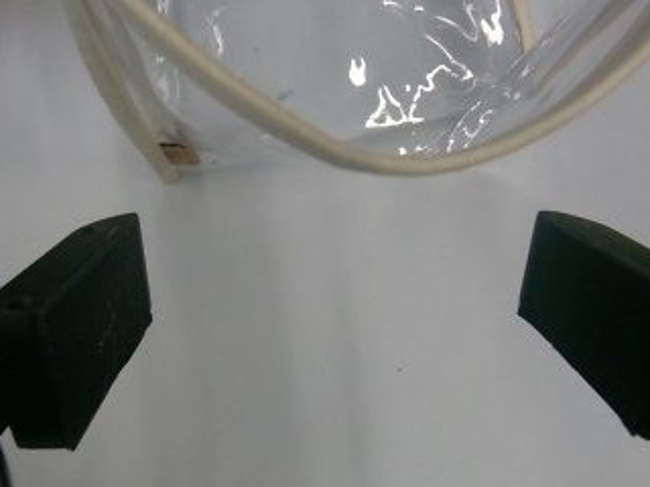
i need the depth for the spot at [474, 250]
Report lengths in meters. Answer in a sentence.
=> The estimated depth of the spot at [474, 250] from the camera is 0.286 m.
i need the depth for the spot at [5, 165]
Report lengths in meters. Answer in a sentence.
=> The estimated depth of the spot at [5, 165] from the camera is 0.292 m.
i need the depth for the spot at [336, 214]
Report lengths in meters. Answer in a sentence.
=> The estimated depth of the spot at [336, 214] from the camera is 0.288 m.
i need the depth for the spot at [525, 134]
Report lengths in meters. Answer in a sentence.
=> The estimated depth of the spot at [525, 134] from the camera is 0.284 m.
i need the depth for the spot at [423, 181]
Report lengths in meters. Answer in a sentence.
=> The estimated depth of the spot at [423, 181] from the camera is 0.287 m.
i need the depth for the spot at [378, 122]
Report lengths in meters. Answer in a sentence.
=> The estimated depth of the spot at [378, 122] from the camera is 0.287 m.
